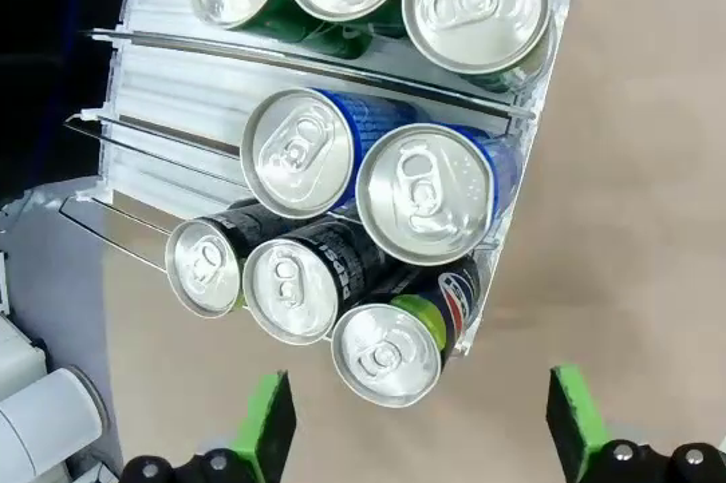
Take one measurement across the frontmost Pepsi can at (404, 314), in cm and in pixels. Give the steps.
Real span ~ 4.8 cm
Endpoints: (379, 286), (446, 363)
Span in the image = sqrt((446 - 379)**2 + (363 - 286)**2) = 102 px
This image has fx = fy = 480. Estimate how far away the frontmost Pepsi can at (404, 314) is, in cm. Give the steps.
Depth = focal length * real span / span in the image = 480 * 4.8 / 102 = 22.6 cm
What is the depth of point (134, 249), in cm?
40.9
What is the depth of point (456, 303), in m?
0.244
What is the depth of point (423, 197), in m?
0.173
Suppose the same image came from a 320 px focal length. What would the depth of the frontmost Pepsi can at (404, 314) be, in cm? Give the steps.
Depth = focal length * real span / span in the image = 320 * 4.8 / 102 = 15.1 cm
